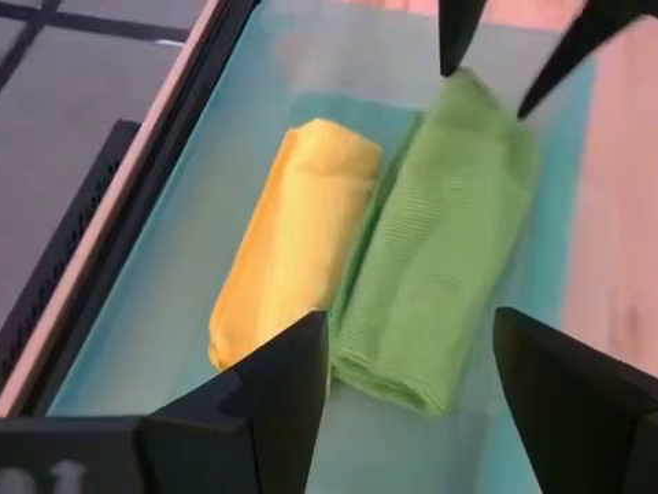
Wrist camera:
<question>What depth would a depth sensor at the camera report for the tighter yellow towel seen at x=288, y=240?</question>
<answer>0.22 m</answer>
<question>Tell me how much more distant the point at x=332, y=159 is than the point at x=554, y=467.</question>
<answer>0.16 m</answer>
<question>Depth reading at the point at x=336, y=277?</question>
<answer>0.22 m</answer>
